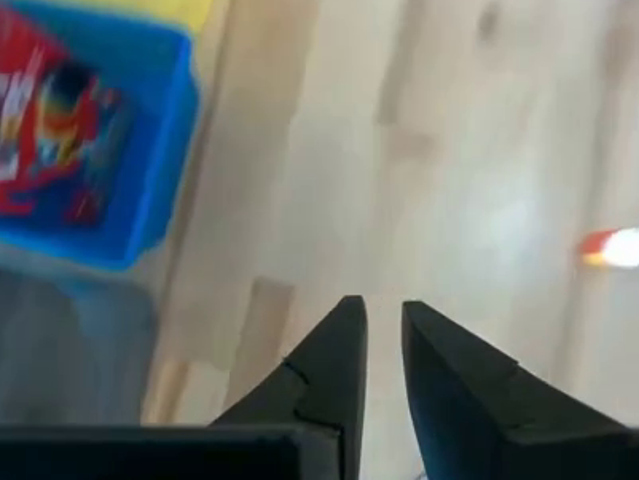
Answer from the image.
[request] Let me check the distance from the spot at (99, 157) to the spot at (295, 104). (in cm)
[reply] 10.6 cm
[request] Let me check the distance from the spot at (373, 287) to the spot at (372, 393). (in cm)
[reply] 5.6 cm
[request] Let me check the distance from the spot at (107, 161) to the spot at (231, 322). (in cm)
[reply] 10.8 cm
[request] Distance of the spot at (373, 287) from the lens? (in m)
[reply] 0.276 m
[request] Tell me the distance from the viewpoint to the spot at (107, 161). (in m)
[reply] 0.271 m
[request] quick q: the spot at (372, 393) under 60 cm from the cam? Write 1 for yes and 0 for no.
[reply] 1
